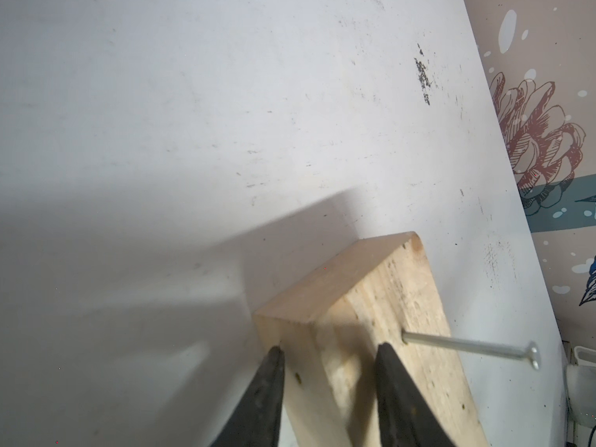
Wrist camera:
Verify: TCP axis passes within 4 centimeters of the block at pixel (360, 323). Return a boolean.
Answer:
true
